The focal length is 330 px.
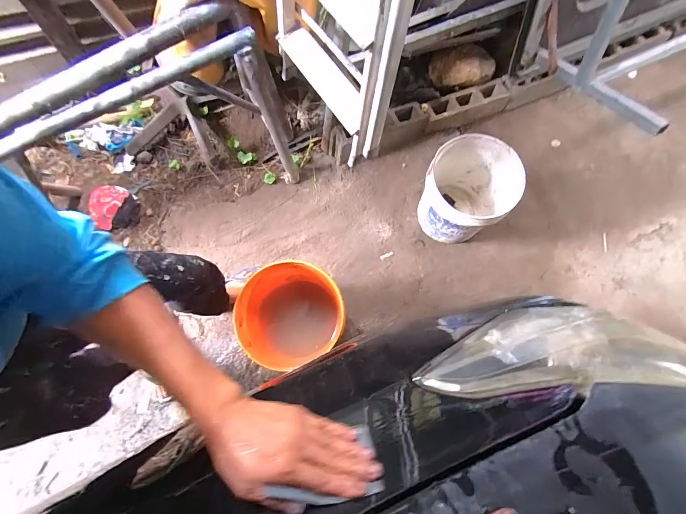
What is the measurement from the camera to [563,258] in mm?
1321

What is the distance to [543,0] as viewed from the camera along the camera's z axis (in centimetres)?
126.0

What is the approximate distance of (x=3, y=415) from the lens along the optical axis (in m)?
0.558

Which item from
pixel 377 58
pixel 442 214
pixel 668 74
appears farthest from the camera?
pixel 668 74

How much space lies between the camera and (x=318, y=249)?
4.265 feet

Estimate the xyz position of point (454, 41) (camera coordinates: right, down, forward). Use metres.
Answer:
(0.439, -0.851, 1.323)

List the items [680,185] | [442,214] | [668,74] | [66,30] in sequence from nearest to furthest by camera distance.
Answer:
[442,214] → [66,30] → [680,185] → [668,74]

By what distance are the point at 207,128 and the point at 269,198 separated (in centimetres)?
41.2

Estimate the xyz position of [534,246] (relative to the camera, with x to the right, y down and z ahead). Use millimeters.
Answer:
(764, -44, 1336)

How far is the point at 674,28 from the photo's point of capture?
1532 mm

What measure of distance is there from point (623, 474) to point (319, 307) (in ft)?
3.058

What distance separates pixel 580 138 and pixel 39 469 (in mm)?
2483

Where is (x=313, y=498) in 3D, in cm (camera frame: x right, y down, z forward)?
(-2.9, 23.2, 32.2)

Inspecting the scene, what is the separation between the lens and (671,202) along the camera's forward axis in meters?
1.439

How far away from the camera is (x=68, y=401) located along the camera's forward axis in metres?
0.721

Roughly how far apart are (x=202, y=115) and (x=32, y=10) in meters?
0.634

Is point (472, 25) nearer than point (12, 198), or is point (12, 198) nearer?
point (12, 198)

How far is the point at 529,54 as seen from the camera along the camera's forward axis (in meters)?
1.392

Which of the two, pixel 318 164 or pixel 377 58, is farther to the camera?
pixel 318 164

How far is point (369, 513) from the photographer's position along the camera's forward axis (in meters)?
0.311

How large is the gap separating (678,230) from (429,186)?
115.5 cm

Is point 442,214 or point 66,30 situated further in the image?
point 66,30

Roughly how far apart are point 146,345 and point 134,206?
122.2cm
